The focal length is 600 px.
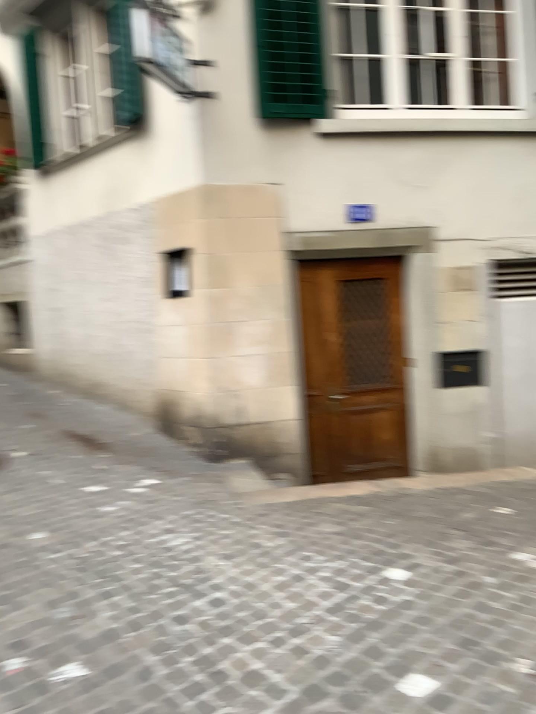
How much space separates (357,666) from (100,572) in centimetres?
142

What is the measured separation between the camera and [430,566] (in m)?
2.86

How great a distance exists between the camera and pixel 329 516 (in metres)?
3.63

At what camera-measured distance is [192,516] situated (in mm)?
3686

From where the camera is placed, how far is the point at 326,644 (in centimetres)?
226

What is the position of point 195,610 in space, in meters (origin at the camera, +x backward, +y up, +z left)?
(-2.55, -1.12, 0.30)

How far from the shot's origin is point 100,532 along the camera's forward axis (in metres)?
3.44

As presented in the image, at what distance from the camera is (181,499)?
403 centimetres

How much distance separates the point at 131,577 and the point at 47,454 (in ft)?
7.88

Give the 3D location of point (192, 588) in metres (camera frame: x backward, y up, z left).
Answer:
(-2.74, -1.10, 0.34)

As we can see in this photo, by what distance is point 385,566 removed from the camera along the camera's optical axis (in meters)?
2.88

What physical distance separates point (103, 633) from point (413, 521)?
73.4 inches

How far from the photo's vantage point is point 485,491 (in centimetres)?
407

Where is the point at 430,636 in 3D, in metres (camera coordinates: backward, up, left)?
(-2.27, -1.09, -0.62)

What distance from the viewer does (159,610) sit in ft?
8.42
